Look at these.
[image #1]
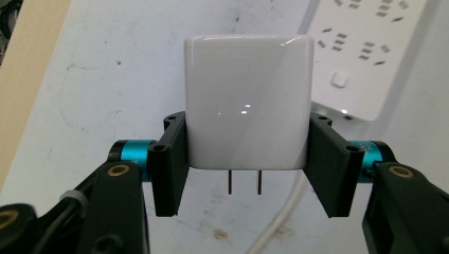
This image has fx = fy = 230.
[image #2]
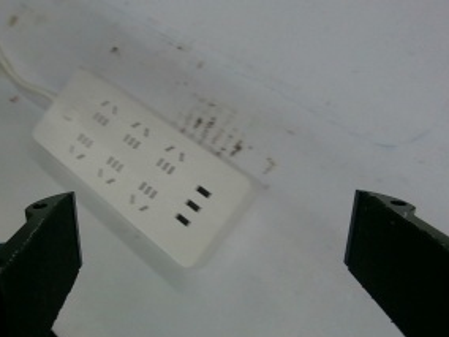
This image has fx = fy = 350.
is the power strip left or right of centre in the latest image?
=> left
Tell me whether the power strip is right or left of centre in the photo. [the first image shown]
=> right
